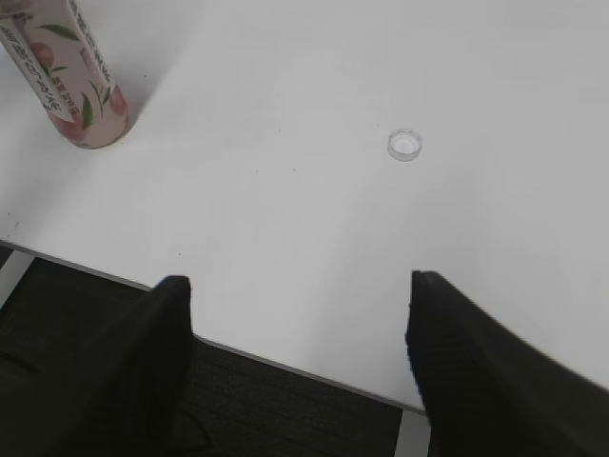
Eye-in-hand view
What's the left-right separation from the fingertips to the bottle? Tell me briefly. From here, 17.4 centimetres to the left.
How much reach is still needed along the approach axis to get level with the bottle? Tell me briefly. About 28.5 centimetres along the axis.
